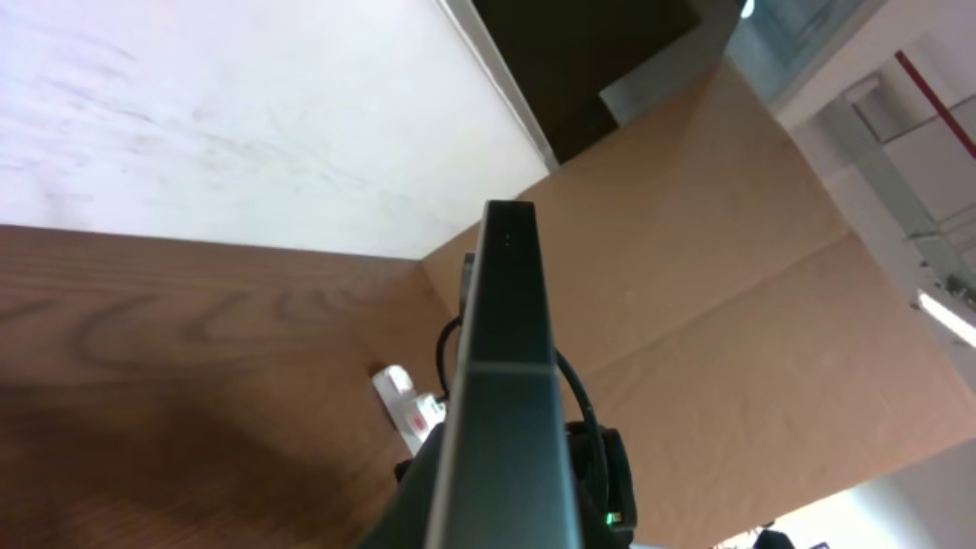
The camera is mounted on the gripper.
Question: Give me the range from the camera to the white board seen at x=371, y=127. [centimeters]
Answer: 52.3

